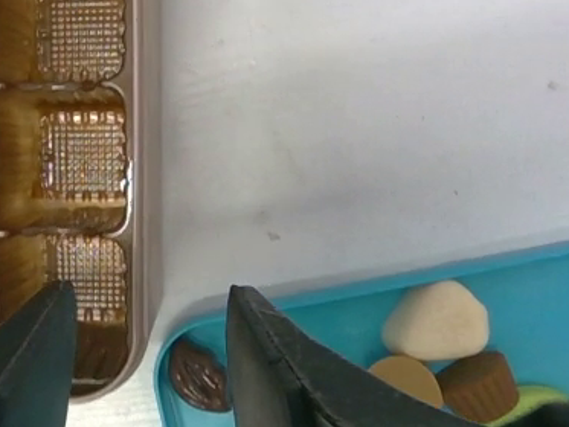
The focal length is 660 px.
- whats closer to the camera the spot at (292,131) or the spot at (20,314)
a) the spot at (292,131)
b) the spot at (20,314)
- b) the spot at (20,314)
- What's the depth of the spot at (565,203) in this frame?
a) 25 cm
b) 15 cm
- a) 25 cm
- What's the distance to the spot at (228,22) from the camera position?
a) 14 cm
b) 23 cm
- b) 23 cm
